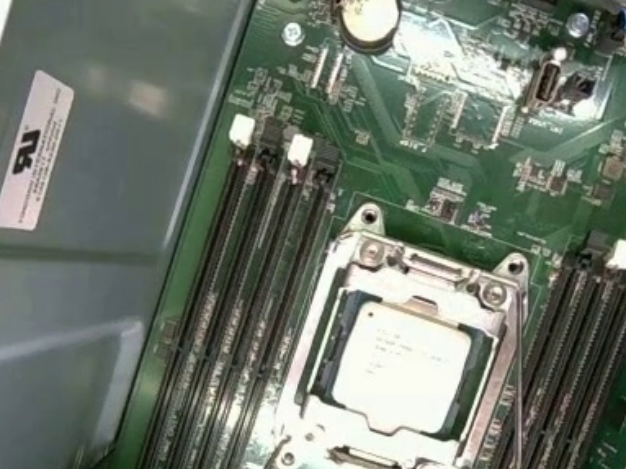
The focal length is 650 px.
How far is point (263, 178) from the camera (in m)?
0.229
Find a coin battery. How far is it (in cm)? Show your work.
Location: (366, 13)
Edge pixels: (335, 6), (397, 27)
Size in pixels = sqrt((397 - 335)**2 + (27 - 6)**2) = 65 px
Actual size ~ 2.3 cm
Depth = focal length * actual size / size in pixels = 650 * 2.3 / 65 = 23.0 cm
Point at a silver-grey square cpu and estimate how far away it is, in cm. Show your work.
Location: (399, 361)
Edge pixels: (342, 352), (456, 392)
Size in pixels = sqrt((456 - 342)**2 + (392 - 352)**2) = 121 px
Actual size ~ 4.3 cm
Depth = focal length * actual size / size in pixels = 650 * 4.3 / 121 = 23.1 cm
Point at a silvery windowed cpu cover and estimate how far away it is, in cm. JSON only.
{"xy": [424, 270], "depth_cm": 23.0}
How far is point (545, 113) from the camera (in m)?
0.231
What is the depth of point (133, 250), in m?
0.198
